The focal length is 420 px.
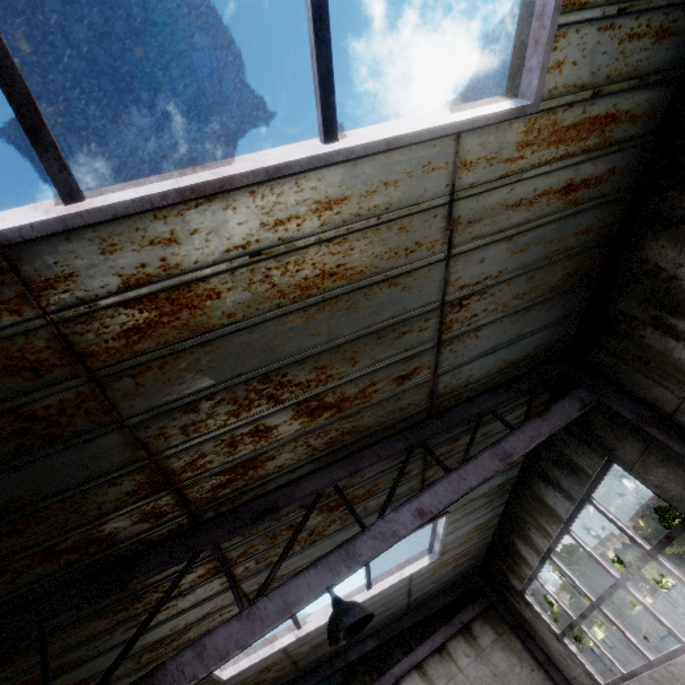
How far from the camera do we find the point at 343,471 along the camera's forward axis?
4.44m

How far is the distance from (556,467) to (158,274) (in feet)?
21.1

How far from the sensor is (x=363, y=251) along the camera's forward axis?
305cm

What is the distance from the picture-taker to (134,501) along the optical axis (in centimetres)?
353

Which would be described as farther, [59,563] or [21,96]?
[59,563]

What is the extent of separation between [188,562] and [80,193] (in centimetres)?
329

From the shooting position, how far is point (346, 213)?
2808 millimetres

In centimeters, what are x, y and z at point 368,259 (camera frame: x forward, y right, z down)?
(312, 19, -61)

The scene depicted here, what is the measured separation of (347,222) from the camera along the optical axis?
9.37 feet

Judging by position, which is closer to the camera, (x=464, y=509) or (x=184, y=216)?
(x=184, y=216)

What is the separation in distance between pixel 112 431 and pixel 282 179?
2118 mm

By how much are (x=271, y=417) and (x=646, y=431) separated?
4125mm

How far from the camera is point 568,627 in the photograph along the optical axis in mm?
8168

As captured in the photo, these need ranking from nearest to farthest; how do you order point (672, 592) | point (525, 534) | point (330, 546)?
1. point (330, 546)
2. point (525, 534)
3. point (672, 592)

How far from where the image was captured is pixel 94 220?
2.14 metres

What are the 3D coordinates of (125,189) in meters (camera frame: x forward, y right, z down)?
(2.25, -1.15, -0.80)

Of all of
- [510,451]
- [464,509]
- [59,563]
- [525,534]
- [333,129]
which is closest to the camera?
[333,129]

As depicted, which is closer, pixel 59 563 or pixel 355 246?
pixel 355 246

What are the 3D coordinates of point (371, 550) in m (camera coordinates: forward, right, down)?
(3.82, 0.27, 1.92)

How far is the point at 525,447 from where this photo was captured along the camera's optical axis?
446cm

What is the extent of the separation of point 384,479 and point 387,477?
0.13 ft

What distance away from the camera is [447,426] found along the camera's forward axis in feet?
15.6

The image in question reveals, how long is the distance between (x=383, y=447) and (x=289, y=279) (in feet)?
8.13
